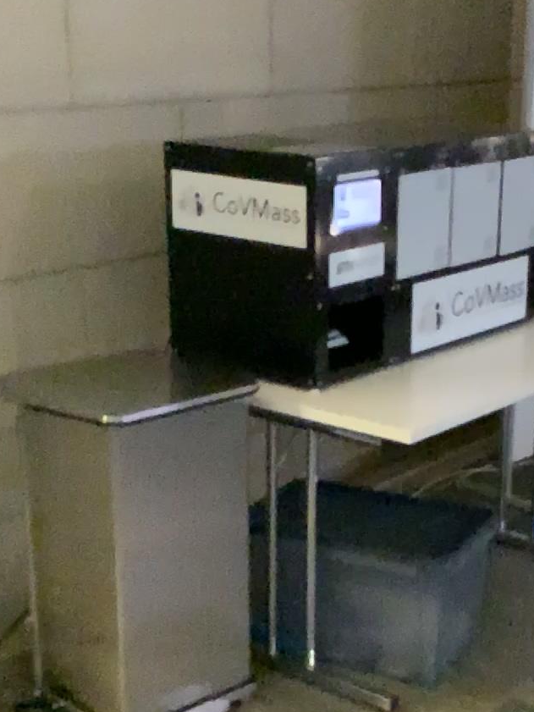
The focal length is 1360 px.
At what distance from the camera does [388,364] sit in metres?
3.24

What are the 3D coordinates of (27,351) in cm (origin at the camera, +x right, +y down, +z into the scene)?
(-60, -1, 352)

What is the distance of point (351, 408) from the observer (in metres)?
2.93

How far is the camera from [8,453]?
3.48m

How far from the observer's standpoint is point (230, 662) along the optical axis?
3200 millimetres

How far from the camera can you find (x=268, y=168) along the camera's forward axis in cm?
310

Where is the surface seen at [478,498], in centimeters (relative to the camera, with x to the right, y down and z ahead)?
(62, 42, 397)

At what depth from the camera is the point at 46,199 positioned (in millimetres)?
3505

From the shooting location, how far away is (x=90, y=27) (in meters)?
3.51

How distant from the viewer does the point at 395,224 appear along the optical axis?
3239mm

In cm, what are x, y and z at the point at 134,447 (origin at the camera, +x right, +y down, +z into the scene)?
(-26, 18, 274)

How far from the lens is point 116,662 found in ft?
9.41
